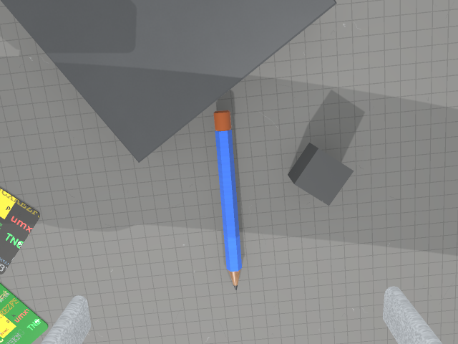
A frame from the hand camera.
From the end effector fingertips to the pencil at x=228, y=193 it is 0.117 meters.
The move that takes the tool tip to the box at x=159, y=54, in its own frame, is 0.037 meters left, 0.079 meters up and 0.091 meters forward.
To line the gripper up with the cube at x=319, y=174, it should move 0.049 meters right and 0.015 meters up.
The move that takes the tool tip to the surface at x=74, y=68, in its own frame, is 0.080 meters left, 0.072 meters up and 0.091 meters forward.
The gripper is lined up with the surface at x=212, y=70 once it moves 0.011 meters left and 0.071 meters up.
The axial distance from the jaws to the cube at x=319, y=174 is 0.103 meters.
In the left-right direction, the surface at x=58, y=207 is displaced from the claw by 0.114 meters left.
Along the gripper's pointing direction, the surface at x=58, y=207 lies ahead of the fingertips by 0.125 meters.
